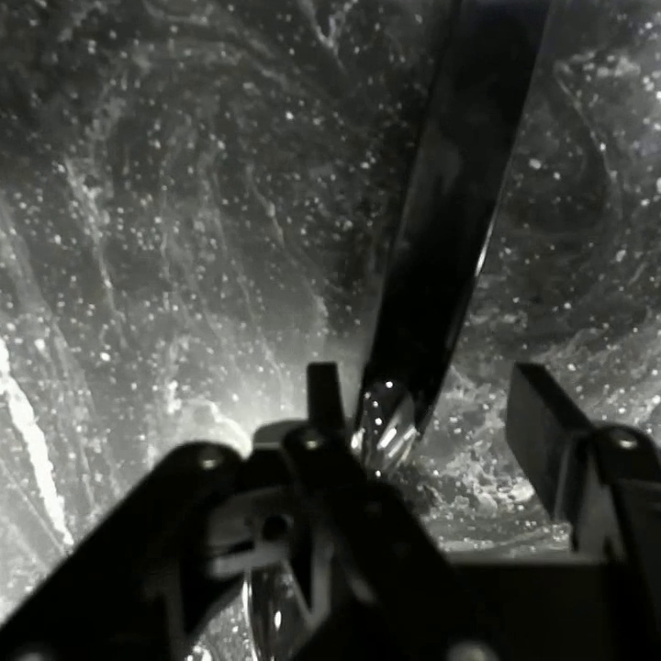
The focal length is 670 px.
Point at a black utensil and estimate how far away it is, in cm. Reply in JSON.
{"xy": [453, 194], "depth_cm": 15.6}
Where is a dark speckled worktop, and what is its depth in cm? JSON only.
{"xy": [184, 230], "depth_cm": 17.5}
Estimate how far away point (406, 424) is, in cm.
18.6
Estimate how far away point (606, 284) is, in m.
0.166
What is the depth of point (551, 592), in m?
0.090
